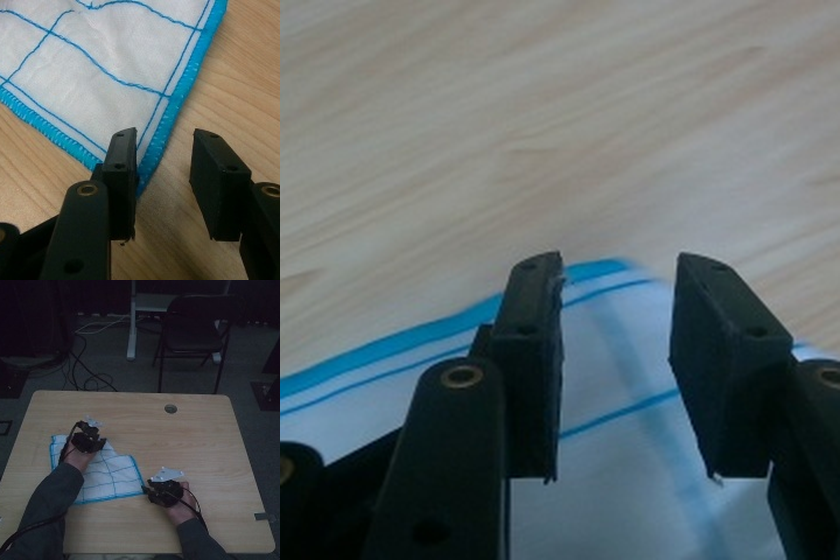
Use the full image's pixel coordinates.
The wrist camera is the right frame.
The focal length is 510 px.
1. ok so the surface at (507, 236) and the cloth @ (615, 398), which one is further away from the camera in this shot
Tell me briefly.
The surface at (507, 236) is deeper.
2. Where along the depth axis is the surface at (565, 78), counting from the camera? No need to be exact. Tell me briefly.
187 millimetres from the camera.
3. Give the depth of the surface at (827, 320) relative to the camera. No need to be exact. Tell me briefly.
The depth is 144 millimetres.
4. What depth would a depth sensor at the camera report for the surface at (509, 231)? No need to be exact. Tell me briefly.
161 millimetres from the camera.
